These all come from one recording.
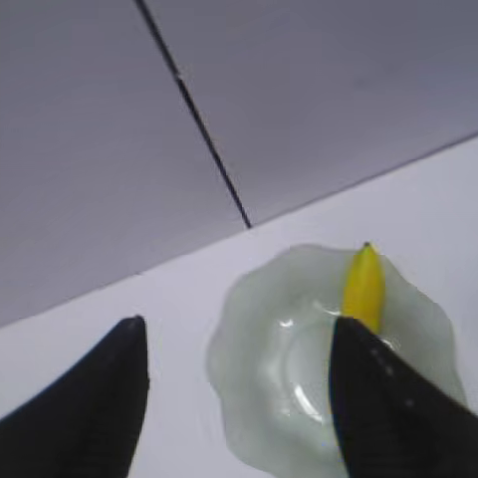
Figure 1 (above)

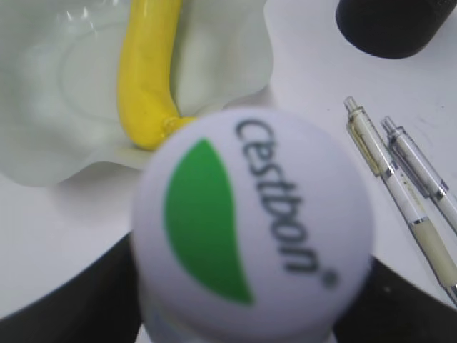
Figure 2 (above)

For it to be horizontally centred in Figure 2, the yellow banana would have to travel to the right.
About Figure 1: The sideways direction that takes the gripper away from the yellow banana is left.
